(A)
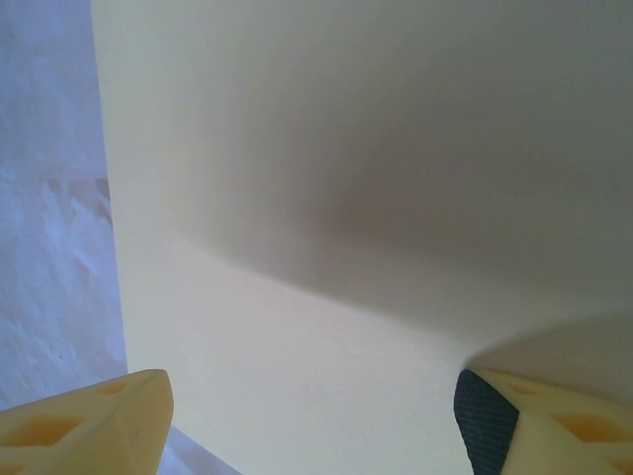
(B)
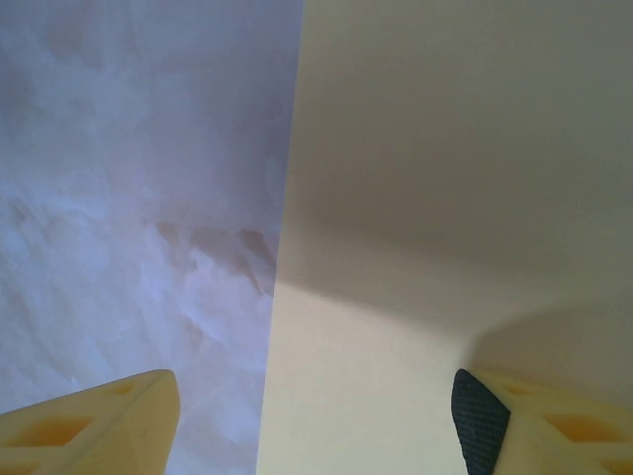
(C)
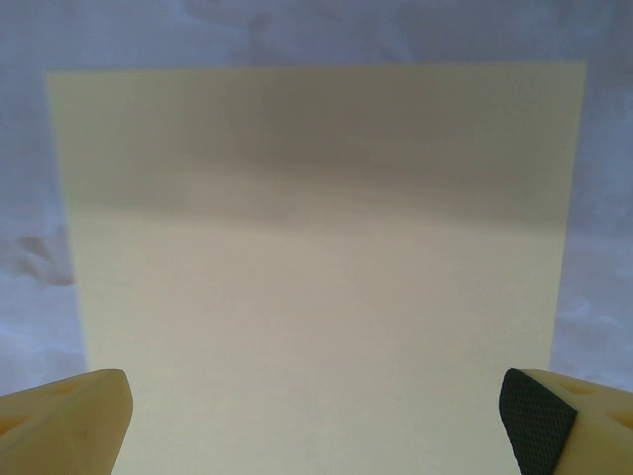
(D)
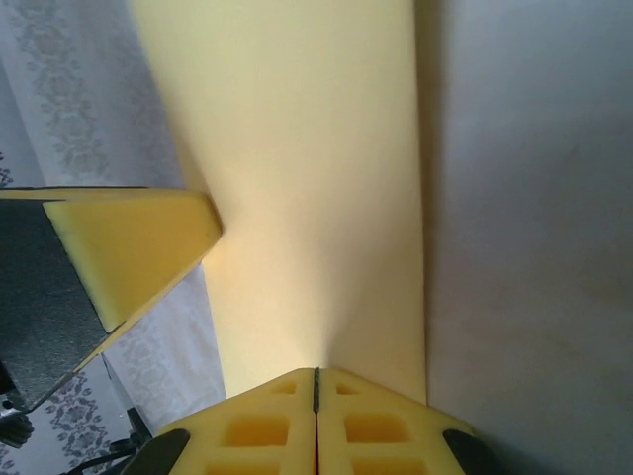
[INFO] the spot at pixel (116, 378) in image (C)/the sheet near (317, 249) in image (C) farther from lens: The sheet near (317, 249) in image (C)
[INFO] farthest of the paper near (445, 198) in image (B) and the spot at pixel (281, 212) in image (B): The spot at pixel (281, 212) in image (B)
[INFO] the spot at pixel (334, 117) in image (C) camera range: 138 mm
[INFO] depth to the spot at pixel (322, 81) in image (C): 135 mm
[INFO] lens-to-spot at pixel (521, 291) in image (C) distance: 149 mm
